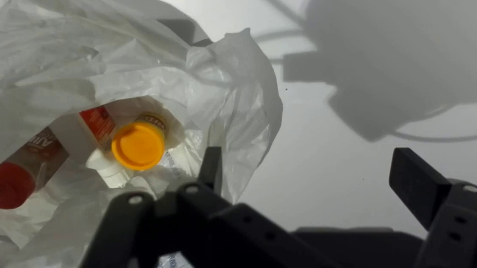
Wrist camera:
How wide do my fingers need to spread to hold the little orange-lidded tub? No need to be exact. 2 inches.
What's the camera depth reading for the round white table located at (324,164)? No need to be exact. 17 inches.
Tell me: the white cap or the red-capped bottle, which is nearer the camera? The red-capped bottle.
